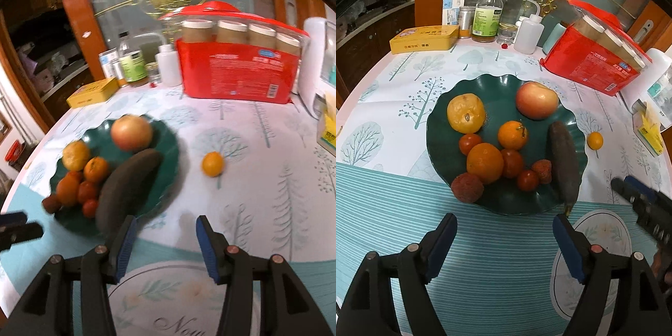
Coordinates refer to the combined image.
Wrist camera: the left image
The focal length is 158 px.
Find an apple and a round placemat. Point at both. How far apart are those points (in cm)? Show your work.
Apple: at (131, 132), depth ≈ 22.3 cm
Round placemat: at (173, 296), depth ≈ 14.1 cm
Offset in the image plane ≈ 20.9 cm
Depth offset = 22.3 − 14.1 = 8.2 cm
Total distance = √(offset in the image plane² + depth offset²) = √(20.9² + 8.2²) = 22.5 cm
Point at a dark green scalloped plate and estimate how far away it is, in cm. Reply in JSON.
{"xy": [165, 152], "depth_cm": 24.3}
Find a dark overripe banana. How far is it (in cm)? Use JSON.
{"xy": [127, 186], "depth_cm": 17.9}
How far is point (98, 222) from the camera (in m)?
0.156
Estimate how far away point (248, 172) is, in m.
0.211
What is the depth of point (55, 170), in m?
0.300
